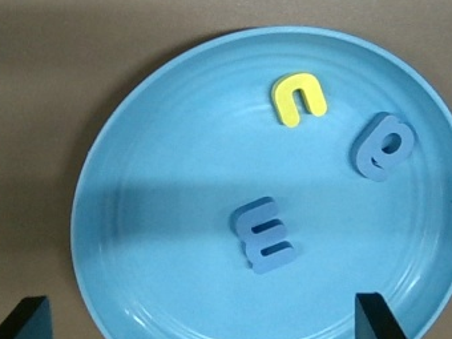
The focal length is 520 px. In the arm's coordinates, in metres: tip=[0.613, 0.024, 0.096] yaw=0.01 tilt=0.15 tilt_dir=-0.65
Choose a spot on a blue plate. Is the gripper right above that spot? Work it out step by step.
Blue plate: pixel (196, 145)
Going straight down, the gripper lands at: (192, 195)
Offset right in the image ≈ 0.003 m
Offset up in the image ≈ 0.025 m
Image right, in the arm's axes = (cos(yaw), sin(yaw)) = (cos(0.01), sin(0.01)) = (1.000, 0.010)
Image up, in the arm's axes = (-sin(yaw), cos(yaw)) = (-0.010, 1.000)
Move = offset right × image right + offset up × image up = 0.003 × (1.000, 0.010) + 0.025 × (-0.010, 1.000) = (0.003, 0.025) m
New position = tip + move = (0.613, 0.024) + (0.003, 0.025) = (0.616, 0.049) m
Distance to move = √(0.003² + 0.025²) = 0.025 m
Lined up (within 0.02 m)? 0.025 ≥ 0.02, so no
